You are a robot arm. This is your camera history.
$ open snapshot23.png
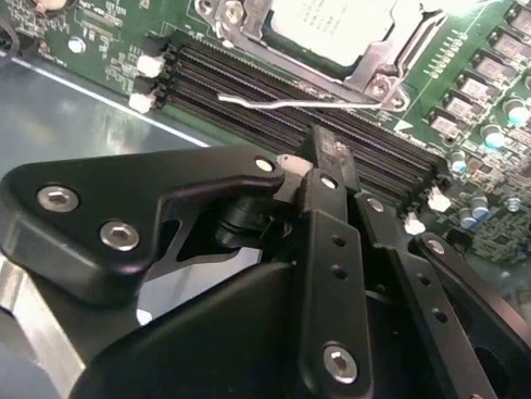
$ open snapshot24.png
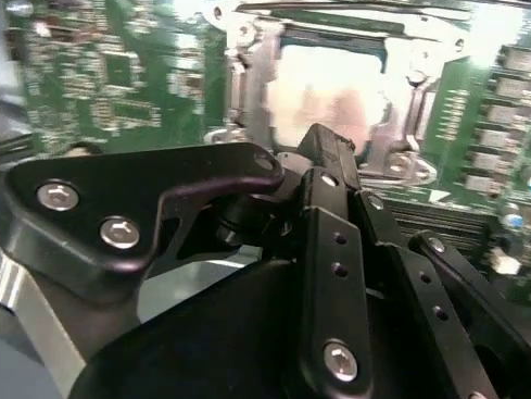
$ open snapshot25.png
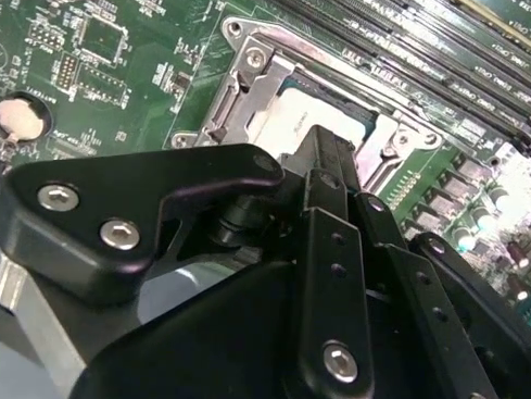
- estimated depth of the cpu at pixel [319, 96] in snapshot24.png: 17.0 centimeters
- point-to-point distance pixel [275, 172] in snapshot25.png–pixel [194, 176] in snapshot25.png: 2.6 centimeters
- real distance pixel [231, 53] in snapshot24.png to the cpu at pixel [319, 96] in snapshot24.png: 3.9 centimeters
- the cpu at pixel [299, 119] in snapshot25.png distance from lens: 17.7 centimeters
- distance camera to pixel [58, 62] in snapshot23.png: 21.7 centimeters
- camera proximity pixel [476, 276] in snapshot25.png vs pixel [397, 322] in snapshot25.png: pixel [397, 322] in snapshot25.png
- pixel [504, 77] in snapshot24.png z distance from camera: 15.3 centimeters
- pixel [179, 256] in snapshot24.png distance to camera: 10.7 centimeters
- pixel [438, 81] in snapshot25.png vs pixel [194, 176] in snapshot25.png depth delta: 7.0 centimeters
